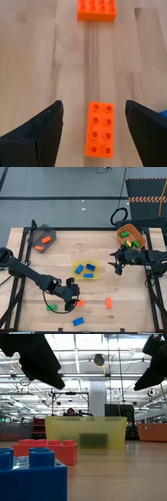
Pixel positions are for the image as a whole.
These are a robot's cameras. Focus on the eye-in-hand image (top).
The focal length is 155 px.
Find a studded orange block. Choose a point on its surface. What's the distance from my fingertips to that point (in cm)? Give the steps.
Where the fingertips would meet: pixel (93, 109), depth ≈ 11.0 cm
Studded orange block: pixel (99, 128), depth ≈ 17.9 cm
Forward = object depth - fingertip depth = 17.9 - 11.0 = 6.9 cm
Right of the fingertips ≈ 1.4 cm
Down from the fingertips ≈ 3.5 cm
Straight-line distance = √(forward² + right² + down²) = √(6.9² + 1.4² + 3.5²) = 7.9 cm
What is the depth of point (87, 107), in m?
0.207
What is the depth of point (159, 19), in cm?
27.8
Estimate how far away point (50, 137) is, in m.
0.078
